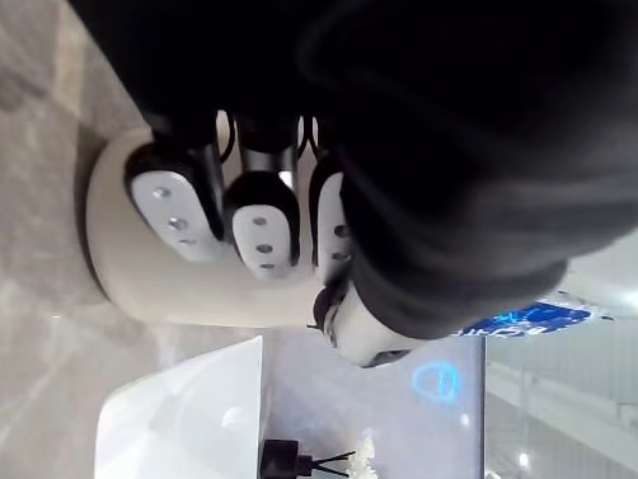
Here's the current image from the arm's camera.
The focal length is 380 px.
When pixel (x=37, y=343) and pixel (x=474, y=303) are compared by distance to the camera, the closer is pixel (x=474, y=303).
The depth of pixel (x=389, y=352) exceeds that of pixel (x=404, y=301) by 0.03 meters.
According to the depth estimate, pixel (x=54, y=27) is 0.14 meters from the camera.
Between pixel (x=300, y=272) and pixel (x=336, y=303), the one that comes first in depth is pixel (x=336, y=303).
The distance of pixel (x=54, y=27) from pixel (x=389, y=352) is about 0.16 meters.
